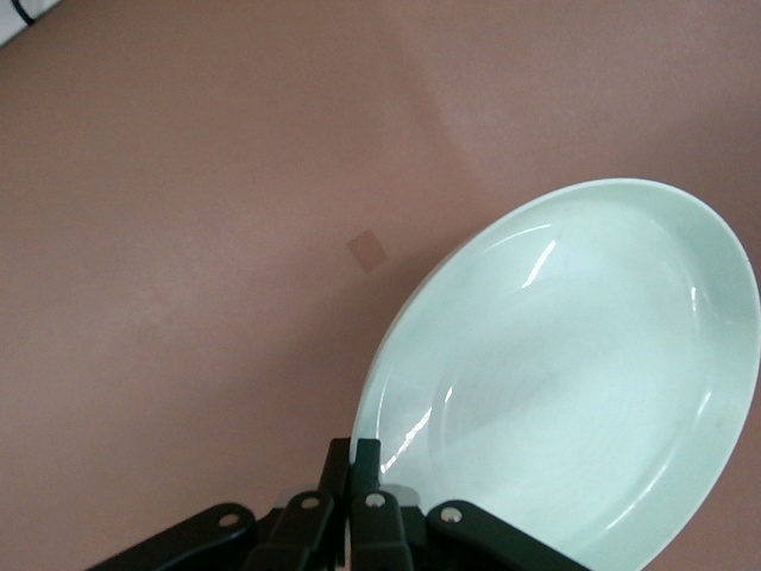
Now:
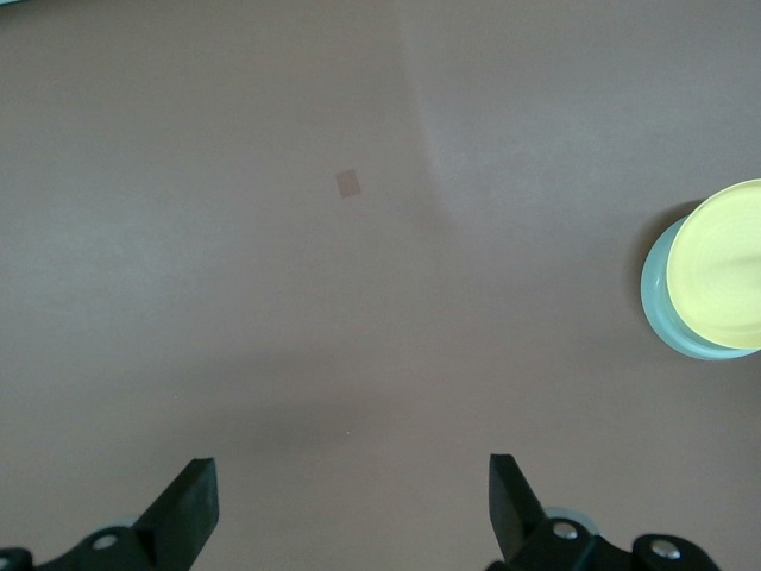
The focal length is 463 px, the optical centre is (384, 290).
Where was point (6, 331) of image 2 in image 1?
[40, 511]
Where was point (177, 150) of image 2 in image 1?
[137, 267]
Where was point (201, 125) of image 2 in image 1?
[153, 226]
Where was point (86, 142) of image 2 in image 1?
[32, 285]
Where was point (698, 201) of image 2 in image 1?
out of view
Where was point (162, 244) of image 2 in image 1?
[162, 385]
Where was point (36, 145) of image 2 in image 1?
out of view
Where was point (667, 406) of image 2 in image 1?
out of view
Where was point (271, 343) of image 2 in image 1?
hidden
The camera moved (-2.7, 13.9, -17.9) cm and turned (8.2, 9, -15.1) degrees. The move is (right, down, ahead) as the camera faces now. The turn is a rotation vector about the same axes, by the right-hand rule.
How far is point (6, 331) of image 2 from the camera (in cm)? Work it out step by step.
Same point in image 1: (40, 511)
Lens distortion: small
Without the rotation = (40, 511) rotated by (-8.2, -9, 15.1) degrees = (-194, 507)
Parallax in x = -194 − 6 = -200 px
Pixels from centre = -194 − 384 = -578 px
Depth = (focal length × move right − pixels from centre × move ahead) / parallax = (463 × (-2.7) − (-578) × (-17.9)) / (-200) = (-1250.1 − 10346.2) / (-200) = -11596.3 / (-200) = 58.0 cm
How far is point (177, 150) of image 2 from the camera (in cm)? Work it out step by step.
Same point in image 1: (137, 267)
Lens distortion: small
Without the rotation = (137, 267) rotated by (-8.2, -9, 15.1) degrees = (45, 254)
Parallax in x = 45 − 177 = -132 px
Pixels from centre = 45 − 384 = -339 px
Depth = (focal length × move right − pixels from centre × move ahead) / parallax = (463 × (-2.7) − (-339) × (-17.9)) / (-132) = (-1250.1 − 6068.1) / (-132) = -7318.2 / (-132) = 55.4 cm
